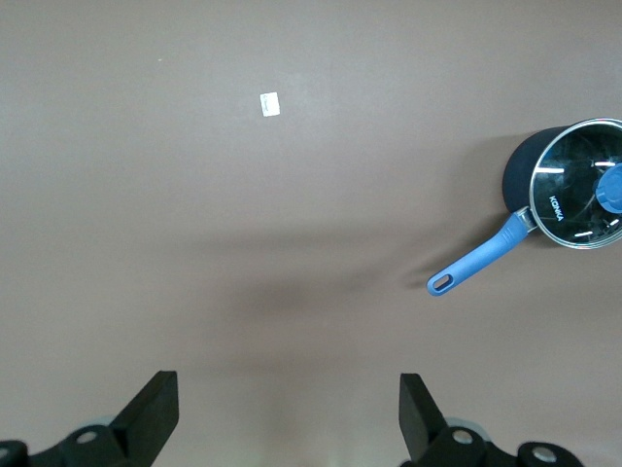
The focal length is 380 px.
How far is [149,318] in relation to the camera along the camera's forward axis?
0.60 m

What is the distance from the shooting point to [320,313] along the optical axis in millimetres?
605

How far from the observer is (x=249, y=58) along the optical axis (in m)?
0.52

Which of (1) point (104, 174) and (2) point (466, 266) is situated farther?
(1) point (104, 174)

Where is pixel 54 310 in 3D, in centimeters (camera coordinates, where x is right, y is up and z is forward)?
(-41.0, -11.6, 59.1)

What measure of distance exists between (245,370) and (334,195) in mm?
323

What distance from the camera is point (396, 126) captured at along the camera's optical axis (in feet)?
1.79

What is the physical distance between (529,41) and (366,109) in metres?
0.24

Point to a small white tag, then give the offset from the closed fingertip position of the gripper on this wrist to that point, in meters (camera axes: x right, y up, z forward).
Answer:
(270,103), offset (-0.051, 0.252, 0.368)

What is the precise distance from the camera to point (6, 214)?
0.56 meters

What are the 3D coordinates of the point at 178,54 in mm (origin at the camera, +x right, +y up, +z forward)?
(-187, 251, 515)

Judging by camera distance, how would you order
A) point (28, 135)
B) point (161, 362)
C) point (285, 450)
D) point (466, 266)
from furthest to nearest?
1. point (285, 450)
2. point (161, 362)
3. point (28, 135)
4. point (466, 266)

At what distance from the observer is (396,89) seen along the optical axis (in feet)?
1.75

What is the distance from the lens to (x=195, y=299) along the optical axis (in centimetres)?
59.3

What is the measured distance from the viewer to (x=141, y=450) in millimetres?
119

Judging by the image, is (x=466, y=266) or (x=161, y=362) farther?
(x=161, y=362)

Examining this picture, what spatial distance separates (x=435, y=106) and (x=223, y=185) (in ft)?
1.08

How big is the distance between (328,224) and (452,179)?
0.20 metres
